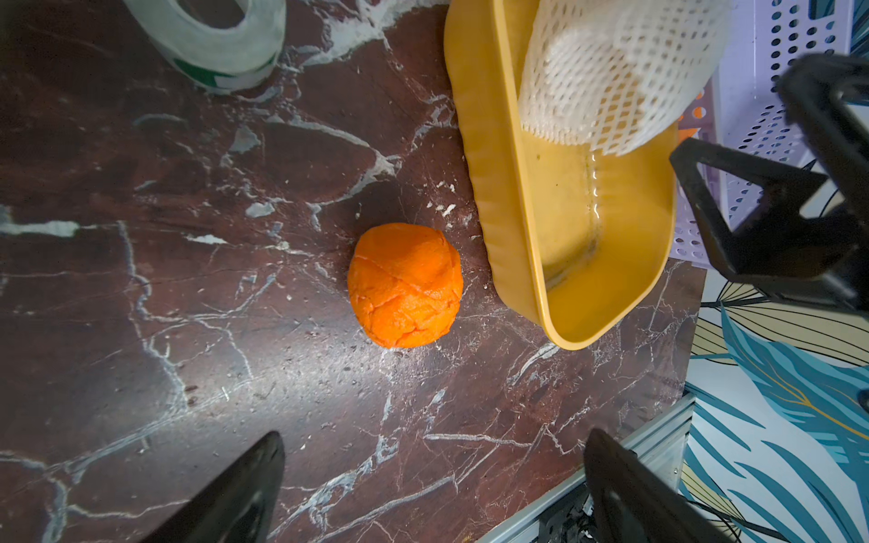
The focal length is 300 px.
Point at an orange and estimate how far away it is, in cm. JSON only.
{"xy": [405, 283], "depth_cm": 14.8}
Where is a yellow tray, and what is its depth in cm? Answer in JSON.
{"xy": [577, 211], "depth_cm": 28.7}
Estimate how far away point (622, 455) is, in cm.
8.1
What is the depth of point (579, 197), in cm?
28.4
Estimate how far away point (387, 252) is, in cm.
15.2
